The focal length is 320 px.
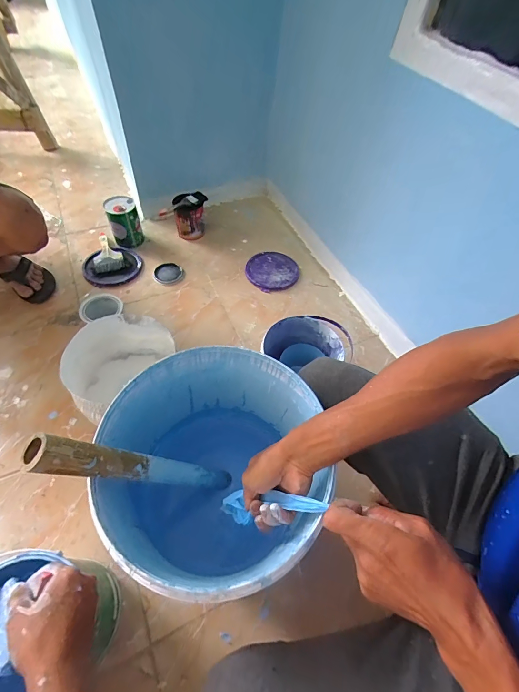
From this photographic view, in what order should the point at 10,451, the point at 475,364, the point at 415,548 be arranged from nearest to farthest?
the point at 415,548 → the point at 475,364 → the point at 10,451

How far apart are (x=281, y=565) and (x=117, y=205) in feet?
3.554

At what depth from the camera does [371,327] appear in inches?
39.43

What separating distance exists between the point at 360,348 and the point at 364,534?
2.431ft

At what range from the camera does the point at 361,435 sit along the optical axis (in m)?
0.373

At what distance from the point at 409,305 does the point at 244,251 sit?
599 mm

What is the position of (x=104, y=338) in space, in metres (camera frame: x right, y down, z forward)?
(-0.370, -0.018, 0.770)

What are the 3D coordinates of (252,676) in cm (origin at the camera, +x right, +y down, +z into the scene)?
(-0.8, 38.5, 37.7)

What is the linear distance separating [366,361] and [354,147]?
1.815ft

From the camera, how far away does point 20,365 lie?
2.767 ft

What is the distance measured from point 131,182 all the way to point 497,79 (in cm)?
119.6

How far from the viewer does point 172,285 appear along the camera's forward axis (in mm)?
1048

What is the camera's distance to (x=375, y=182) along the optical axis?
0.792m

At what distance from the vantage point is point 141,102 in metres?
0.994

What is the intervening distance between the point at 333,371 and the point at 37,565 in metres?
0.523

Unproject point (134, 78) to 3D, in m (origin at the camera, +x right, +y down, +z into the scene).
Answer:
(-0.353, -0.757, 0.913)

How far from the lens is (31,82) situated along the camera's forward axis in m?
1.862

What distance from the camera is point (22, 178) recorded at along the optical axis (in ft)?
4.247

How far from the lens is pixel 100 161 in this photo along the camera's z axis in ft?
4.582

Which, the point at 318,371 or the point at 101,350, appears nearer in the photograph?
the point at 318,371

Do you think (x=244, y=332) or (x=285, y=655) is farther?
(x=244, y=332)

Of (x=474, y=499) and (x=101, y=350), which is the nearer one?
(x=474, y=499)

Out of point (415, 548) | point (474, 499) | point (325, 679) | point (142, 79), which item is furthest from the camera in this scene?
point (142, 79)
